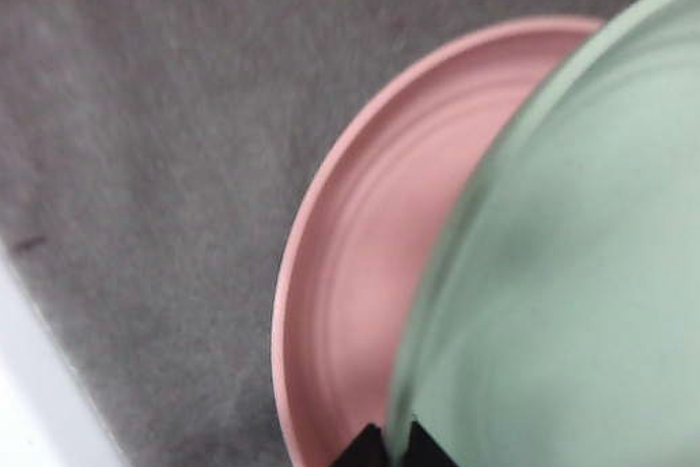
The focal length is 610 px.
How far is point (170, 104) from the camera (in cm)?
19.6
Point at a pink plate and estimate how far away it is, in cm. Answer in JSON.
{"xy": [345, 272], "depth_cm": 21.3}
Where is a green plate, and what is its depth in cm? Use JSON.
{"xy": [623, 315], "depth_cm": 15.2}
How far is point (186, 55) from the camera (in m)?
0.196
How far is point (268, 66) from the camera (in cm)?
20.4
